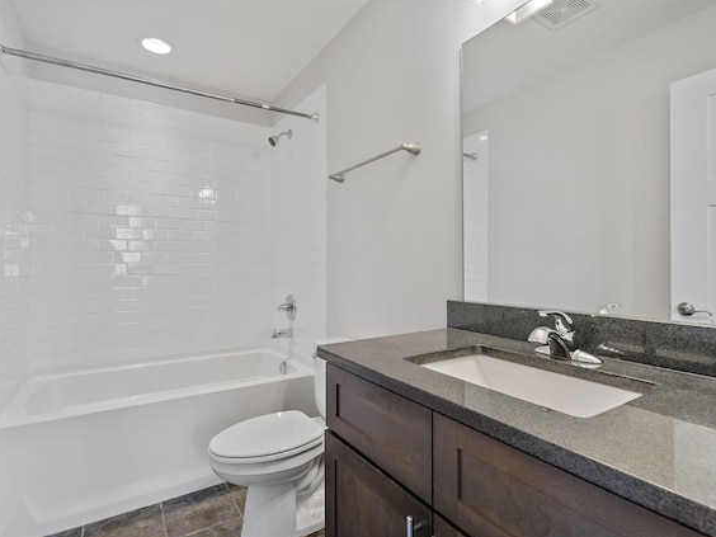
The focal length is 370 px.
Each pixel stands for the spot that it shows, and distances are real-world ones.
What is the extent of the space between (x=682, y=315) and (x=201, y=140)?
9.69 ft

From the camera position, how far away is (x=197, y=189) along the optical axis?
278cm

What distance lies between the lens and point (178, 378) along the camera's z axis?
2.58 metres

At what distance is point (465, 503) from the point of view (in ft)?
2.08

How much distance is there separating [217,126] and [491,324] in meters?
2.59

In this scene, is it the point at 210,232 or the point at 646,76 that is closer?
the point at 646,76

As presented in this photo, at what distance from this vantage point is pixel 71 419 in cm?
166

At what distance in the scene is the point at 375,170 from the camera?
187 cm

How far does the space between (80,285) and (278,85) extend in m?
1.99

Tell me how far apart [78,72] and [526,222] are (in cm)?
287

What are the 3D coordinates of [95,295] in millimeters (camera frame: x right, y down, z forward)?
(-1773, 180, 2400)

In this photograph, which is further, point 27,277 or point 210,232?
point 210,232

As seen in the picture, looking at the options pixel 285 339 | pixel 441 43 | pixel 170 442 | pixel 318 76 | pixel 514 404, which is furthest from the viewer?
pixel 285 339

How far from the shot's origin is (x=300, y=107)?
2585 mm

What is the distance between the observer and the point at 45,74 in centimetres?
224

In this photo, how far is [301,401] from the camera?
7.55 ft

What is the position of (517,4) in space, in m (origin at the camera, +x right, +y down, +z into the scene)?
(0.53, -0.89, 1.26)

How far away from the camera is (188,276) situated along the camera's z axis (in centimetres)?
274

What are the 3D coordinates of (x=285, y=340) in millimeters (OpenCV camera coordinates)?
(-571, 561, 2824)

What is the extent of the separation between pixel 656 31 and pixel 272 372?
2723 millimetres

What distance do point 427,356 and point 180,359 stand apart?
223 centimetres

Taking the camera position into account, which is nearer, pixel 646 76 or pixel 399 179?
pixel 646 76

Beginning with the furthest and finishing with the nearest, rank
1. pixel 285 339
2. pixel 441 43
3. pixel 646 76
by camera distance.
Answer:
pixel 285 339 > pixel 441 43 > pixel 646 76
